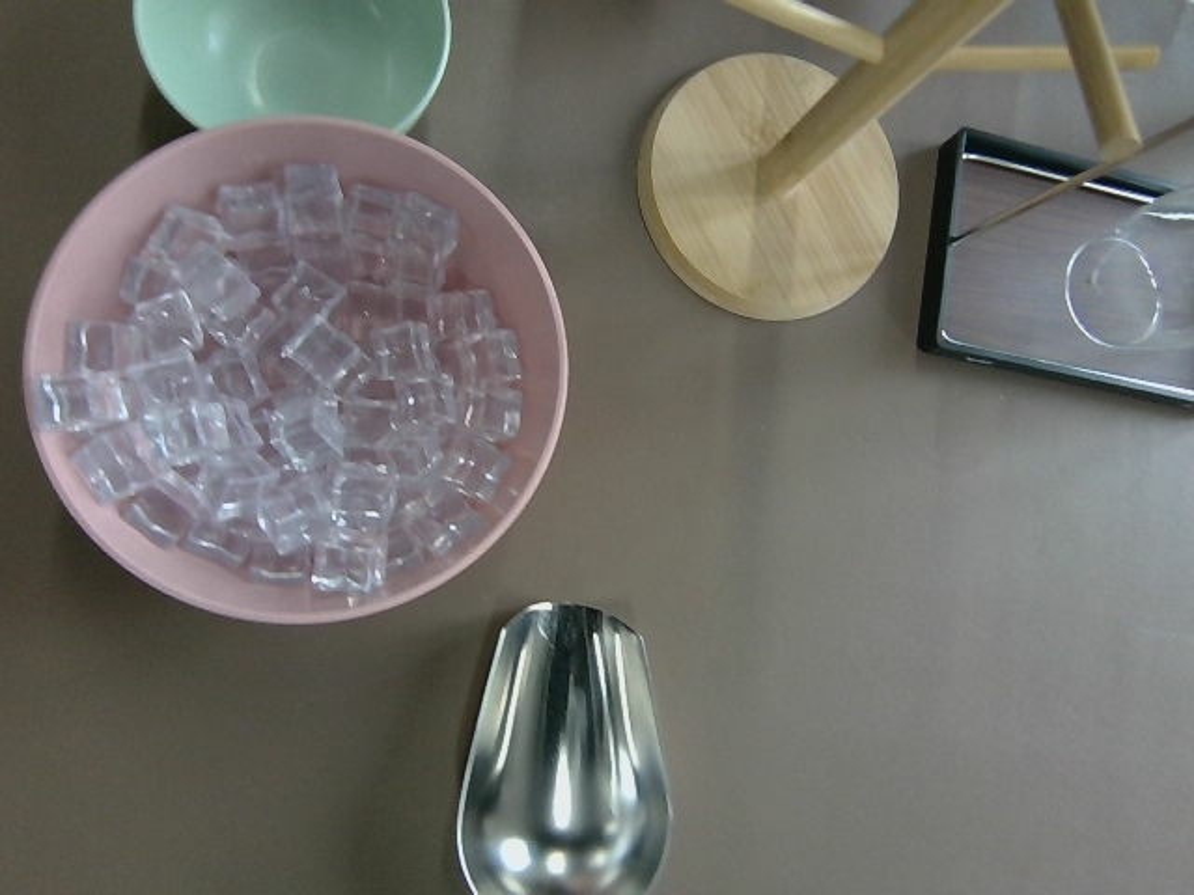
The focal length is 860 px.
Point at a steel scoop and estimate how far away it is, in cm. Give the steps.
Pixel: (566, 812)
Endpoints: (472, 748), (659, 748)
Span in the image = 659 - 472 = 187 px
Physical span ≈ 8.8 cm
Distance = focal length * physical span / span in the image = 860 * 8.8 / 187 = 40.5 cm
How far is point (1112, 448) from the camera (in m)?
0.514
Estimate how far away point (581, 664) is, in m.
0.418
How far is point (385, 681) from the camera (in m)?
0.413
